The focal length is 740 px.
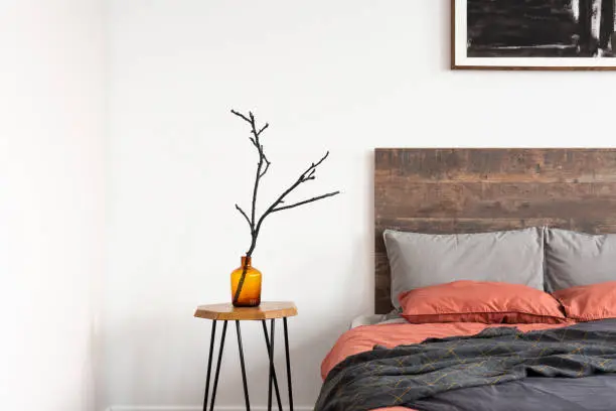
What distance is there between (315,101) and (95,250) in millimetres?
1284

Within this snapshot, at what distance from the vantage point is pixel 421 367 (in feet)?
6.85

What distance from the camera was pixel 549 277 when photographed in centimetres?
345

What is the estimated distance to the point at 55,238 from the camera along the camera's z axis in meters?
2.91

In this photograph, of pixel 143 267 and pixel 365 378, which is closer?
pixel 365 378

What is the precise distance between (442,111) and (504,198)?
1.74 feet

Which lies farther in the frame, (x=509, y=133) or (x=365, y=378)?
(x=509, y=133)

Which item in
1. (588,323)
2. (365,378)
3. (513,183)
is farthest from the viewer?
(513,183)

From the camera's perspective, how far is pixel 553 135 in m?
3.67

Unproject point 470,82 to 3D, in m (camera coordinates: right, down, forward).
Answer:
(0.81, -0.61, 3.70)

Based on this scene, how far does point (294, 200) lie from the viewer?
367cm

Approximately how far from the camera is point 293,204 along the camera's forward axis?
3.60 metres

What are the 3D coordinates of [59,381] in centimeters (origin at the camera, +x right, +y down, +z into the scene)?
(-100, 71, 299)

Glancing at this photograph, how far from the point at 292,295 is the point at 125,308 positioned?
0.83m

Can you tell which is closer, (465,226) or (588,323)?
(588,323)

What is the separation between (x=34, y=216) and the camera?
2.66m

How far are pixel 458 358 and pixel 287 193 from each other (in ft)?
5.20

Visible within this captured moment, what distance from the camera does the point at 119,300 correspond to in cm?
367

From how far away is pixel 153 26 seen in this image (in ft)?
12.1

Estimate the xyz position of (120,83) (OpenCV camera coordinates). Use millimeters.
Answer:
(-933, -608, 3689)

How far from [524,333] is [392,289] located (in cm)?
105

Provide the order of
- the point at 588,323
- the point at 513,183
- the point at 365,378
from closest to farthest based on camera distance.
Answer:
the point at 365,378 < the point at 588,323 < the point at 513,183

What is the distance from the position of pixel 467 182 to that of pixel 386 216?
1.42ft
